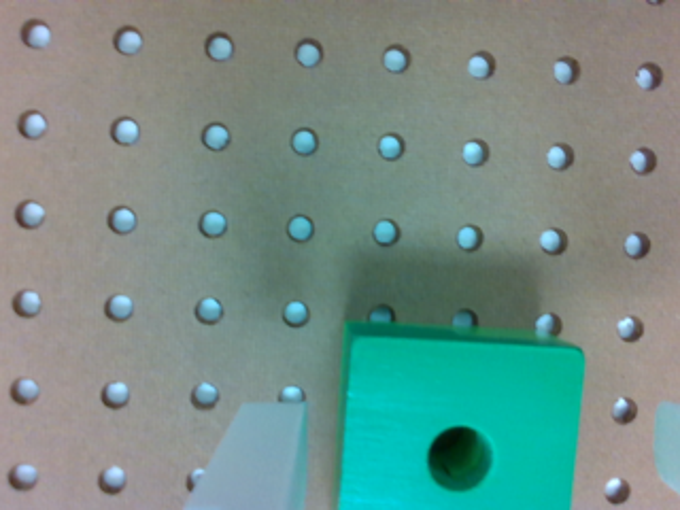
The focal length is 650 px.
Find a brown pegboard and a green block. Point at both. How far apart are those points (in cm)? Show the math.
Brown pegboard: at (77, 79), depth ≈ 18.5 cm
Green block: at (460, 419), depth ≈ 16.5 cm
Gap in the image plane ≈ 13.8 cm
Depth gap = 18.5 - 16.5 = 2.0 cm
Total distance = sqrt(gap in the image plane^2 + depth gap^2) = sqrt(13.8^2 + 2.0^2) = 13.9 cm
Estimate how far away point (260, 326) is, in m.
0.192
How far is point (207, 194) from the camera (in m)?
0.189
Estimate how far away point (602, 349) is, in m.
0.199
